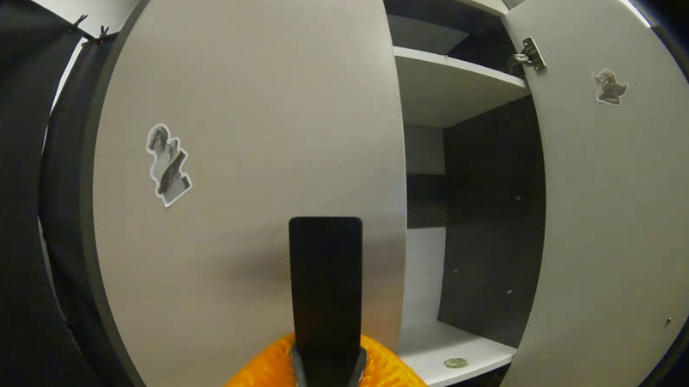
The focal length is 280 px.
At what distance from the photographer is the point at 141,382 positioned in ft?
0.467

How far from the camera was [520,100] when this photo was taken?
33.1 centimetres

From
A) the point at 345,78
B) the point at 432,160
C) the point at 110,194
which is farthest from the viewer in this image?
the point at 432,160

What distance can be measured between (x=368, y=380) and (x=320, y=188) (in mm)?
150

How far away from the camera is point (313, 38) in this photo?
0.692 ft

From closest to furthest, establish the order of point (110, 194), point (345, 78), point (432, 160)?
point (110, 194) < point (345, 78) < point (432, 160)

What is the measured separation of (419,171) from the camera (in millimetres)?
521

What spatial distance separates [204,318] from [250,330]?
0.124 feet

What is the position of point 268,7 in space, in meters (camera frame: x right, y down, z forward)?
(-0.069, -0.208, 0.202)

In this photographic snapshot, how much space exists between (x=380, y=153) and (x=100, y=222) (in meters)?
0.237

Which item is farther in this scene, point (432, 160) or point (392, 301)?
point (432, 160)

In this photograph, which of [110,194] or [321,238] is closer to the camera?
[321,238]

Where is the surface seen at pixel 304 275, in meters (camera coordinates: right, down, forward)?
(-0.018, 0.041, 0.117)

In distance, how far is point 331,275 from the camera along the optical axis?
11.8cm

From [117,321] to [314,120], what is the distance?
0.830 ft

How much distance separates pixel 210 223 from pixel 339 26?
0.231 meters

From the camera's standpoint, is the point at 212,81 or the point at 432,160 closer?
the point at 212,81

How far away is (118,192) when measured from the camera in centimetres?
16.0

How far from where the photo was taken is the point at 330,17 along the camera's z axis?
21.7cm

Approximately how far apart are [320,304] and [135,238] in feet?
0.510

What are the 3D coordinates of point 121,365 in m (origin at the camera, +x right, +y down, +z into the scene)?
(-0.203, 0.175, 0.138)

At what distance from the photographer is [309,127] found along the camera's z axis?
0.671ft

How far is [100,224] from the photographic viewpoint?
0.496ft
